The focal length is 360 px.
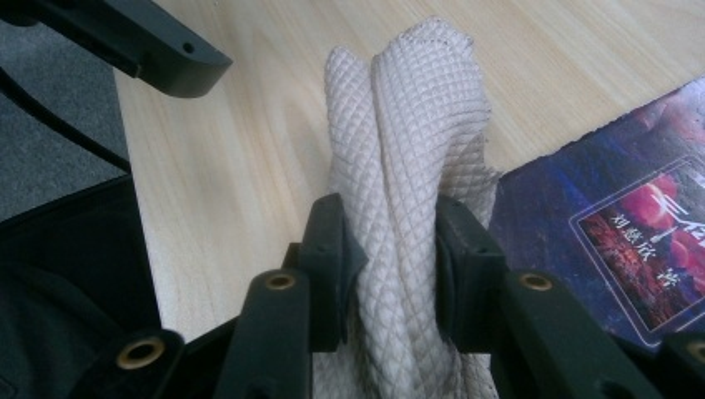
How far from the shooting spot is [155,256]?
0.122 m

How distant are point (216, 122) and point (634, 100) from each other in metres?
0.174

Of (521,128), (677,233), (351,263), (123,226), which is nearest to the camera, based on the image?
(351,263)

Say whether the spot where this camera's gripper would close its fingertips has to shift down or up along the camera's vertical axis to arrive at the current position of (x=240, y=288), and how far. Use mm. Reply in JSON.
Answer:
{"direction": "down", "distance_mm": 22}

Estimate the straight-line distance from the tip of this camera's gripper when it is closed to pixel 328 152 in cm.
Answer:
4.1

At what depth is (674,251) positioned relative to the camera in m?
0.112

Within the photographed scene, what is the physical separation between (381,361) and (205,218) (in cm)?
8.7

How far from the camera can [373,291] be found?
0.070 meters

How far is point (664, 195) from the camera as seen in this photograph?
0.121 metres

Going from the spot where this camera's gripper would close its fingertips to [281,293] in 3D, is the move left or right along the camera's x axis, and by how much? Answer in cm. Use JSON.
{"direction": "left", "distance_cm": 2.1}

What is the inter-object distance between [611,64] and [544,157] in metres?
0.073

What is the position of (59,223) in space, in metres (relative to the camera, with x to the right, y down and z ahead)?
(-0.228, 0.019, 0.279)

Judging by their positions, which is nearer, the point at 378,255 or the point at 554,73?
the point at 378,255

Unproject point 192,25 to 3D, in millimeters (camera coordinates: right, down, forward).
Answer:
(-78, -85, 176)

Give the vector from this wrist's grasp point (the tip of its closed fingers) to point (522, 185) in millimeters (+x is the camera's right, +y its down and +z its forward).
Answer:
(50, -11, 11)

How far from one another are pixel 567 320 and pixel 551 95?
126mm

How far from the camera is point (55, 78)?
0.858 meters

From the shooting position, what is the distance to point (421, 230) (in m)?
0.075

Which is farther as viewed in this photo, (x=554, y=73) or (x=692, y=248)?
(x=554, y=73)

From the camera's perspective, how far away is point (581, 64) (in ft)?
0.525

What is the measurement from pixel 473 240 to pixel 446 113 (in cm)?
3.3

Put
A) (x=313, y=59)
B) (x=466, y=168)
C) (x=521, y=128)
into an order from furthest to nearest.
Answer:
(x=313, y=59)
(x=521, y=128)
(x=466, y=168)

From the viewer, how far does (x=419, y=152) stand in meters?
0.081

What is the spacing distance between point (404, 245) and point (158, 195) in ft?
0.333

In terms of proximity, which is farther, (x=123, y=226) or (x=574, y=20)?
(x=123, y=226)

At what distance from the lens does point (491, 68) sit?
159 mm

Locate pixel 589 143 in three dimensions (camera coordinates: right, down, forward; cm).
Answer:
(8.6, -2.0, 13.0)
